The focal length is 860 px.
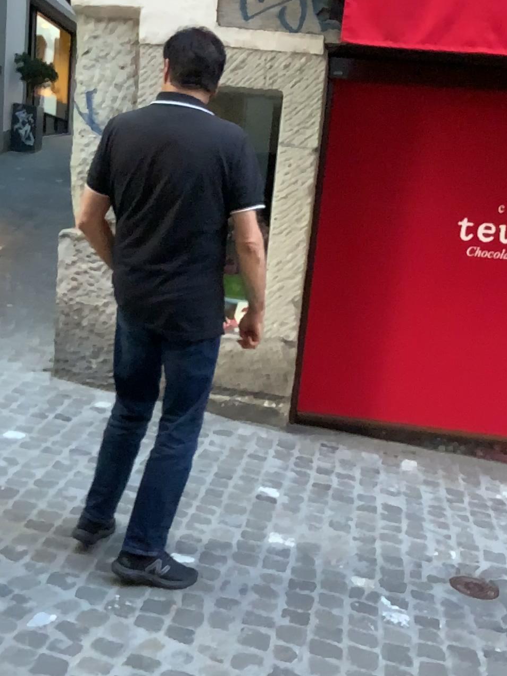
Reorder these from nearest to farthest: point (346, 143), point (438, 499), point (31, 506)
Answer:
point (31, 506), point (438, 499), point (346, 143)

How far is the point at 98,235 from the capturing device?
108 inches

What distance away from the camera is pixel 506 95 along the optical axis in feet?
14.6

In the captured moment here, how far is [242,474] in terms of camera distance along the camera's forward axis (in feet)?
12.7

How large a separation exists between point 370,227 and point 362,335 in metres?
0.59

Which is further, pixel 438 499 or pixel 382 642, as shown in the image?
pixel 438 499

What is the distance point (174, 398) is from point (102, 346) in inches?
82.1

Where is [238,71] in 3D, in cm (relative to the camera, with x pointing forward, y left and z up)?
(446, 8, 136)

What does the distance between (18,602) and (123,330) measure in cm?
90

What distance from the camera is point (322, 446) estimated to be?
446cm

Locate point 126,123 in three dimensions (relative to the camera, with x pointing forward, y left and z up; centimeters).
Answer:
(257, 37, 63)

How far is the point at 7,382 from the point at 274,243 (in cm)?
161

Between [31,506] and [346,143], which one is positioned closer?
[31,506]

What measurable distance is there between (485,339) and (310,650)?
2596 mm

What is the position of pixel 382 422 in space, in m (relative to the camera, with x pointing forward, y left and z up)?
(4.80, -0.72, -0.48)

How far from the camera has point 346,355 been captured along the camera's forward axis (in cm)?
477

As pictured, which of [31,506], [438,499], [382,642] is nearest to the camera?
[382,642]

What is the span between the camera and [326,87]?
176 inches

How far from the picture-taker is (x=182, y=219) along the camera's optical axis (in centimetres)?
252

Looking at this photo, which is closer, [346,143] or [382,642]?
[382,642]

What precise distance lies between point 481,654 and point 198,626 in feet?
2.98

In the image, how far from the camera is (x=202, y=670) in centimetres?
231

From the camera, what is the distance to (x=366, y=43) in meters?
3.61
